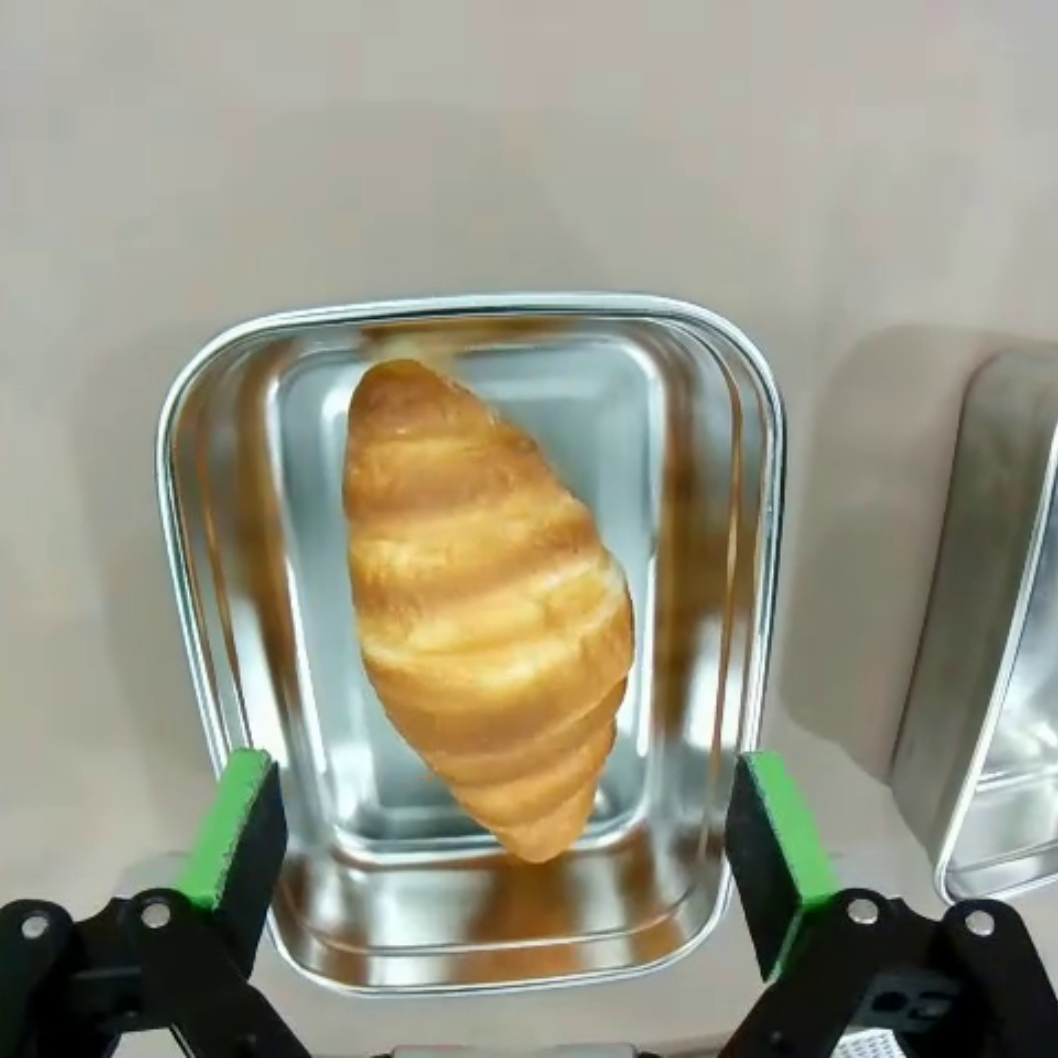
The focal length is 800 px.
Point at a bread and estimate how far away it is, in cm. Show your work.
Location: (494, 622)
Opposite edges: (366, 668), (597, 535)
Span in the image = √((597 - 366)² + (668 - 535)²) = 267 px
Physical span ≈ 6.4 cm
Depth = focal length · physical span / span in the image = 800 · 6.4 / 267 = 19.2 cm
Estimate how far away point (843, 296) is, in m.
0.20
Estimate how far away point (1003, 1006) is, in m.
0.07
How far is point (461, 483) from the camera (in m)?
0.18
